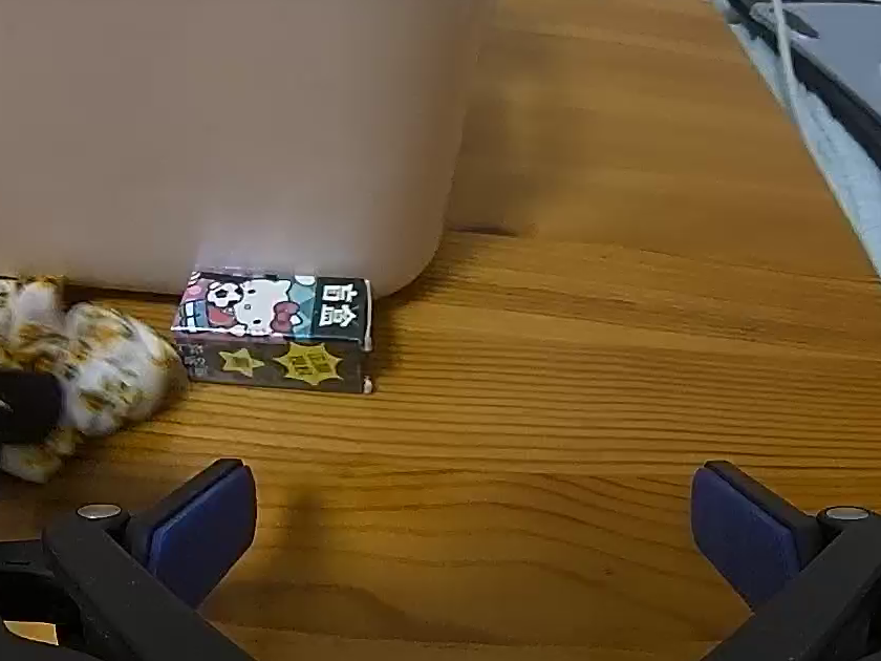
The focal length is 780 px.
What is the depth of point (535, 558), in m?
0.181
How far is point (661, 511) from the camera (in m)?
0.195
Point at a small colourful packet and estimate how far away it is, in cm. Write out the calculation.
Position in the image: (299, 332)
Edge pixels: (270, 385), (277, 274)
Apparent size = sqrt((277 - 270)^2 + (385 - 274)^2) = 111 px
Real size ≈ 3.0 cm
Depth = focal length * real size / apparent size = 780 * 3.0 / 111 = 21.1 cm
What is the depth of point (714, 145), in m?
0.339
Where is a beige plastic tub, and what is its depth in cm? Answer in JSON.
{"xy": [112, 47], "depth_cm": 15.3}
